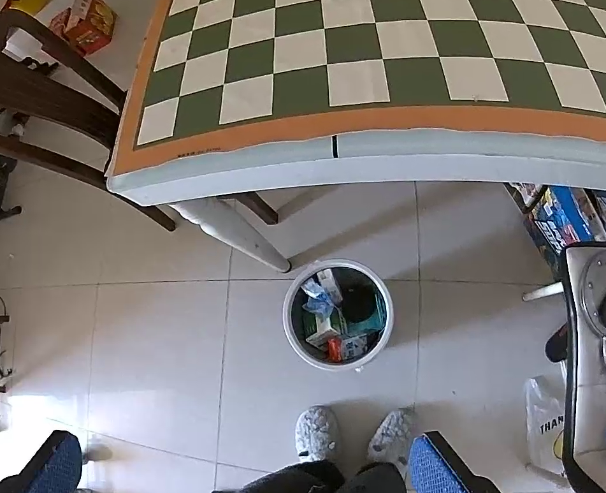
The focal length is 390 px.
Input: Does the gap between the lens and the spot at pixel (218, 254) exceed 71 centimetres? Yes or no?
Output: yes
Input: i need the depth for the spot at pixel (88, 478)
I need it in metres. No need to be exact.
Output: 1.16
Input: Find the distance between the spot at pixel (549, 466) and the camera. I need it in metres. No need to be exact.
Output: 0.76
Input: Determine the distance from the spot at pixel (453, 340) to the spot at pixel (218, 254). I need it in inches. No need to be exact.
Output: 30
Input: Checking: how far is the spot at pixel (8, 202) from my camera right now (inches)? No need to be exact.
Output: 69
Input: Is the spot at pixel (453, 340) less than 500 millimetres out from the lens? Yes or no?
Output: no
